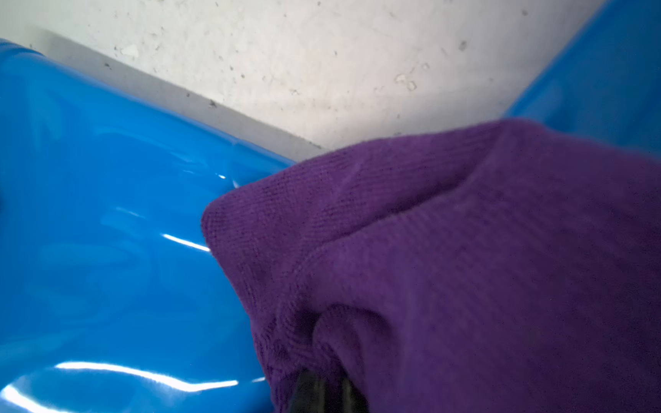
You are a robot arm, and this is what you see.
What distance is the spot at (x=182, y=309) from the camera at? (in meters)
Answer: 0.10 m or so.
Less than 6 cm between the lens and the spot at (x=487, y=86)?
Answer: nope
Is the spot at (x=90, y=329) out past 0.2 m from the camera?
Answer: nope
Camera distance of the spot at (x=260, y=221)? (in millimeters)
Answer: The spot at (x=260, y=221) sits about 83 mm away.
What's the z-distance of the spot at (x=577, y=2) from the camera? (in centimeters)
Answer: It's 8 cm away.
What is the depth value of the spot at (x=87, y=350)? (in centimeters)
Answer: It's about 10 cm away.
